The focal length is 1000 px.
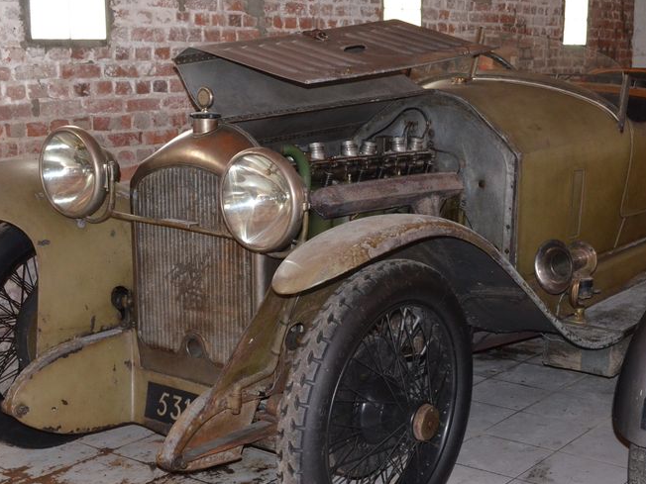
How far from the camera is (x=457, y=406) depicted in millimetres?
3274

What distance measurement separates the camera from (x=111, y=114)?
4.78 meters

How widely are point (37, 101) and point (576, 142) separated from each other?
2.33m

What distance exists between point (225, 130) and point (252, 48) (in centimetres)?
34

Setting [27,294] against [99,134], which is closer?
[27,294]

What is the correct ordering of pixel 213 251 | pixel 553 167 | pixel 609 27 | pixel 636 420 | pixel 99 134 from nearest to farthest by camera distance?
pixel 636 420 → pixel 213 251 → pixel 553 167 → pixel 99 134 → pixel 609 27

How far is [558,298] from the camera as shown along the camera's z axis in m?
4.01

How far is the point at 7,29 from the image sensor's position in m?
4.36

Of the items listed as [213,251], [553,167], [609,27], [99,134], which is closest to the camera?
[213,251]

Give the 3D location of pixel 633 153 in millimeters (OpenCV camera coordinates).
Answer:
(1378, -393, 4365)

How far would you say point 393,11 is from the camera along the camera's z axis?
6615mm

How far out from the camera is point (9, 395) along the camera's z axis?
3372 millimetres

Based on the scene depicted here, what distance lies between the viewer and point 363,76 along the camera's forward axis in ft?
11.4

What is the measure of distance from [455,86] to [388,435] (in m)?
1.72

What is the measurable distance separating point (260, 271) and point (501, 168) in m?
1.10

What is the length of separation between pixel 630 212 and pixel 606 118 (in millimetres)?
466

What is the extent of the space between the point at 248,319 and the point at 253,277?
0.14 metres

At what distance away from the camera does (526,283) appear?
3576 millimetres

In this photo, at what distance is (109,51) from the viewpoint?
4.73 m

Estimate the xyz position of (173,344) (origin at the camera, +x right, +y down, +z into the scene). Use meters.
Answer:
(-0.51, 0.35, 3.45)

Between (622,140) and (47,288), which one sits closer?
(47,288)

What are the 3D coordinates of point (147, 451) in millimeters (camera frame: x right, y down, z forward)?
(-677, 811, 3879)
